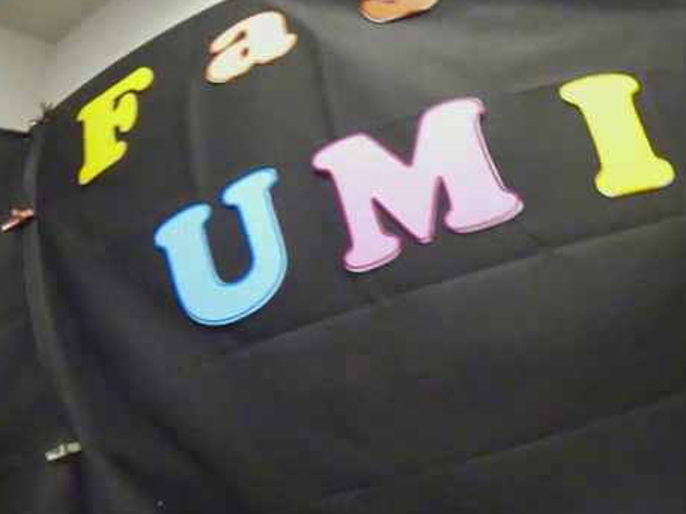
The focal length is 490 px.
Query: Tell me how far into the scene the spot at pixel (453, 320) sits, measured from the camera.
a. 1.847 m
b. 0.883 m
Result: b
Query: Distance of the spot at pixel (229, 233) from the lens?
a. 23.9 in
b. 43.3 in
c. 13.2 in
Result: b
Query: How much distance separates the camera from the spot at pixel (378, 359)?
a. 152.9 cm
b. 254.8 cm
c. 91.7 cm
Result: c
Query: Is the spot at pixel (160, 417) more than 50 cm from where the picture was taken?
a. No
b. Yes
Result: b
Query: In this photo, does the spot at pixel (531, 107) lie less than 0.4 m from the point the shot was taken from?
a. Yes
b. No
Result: b
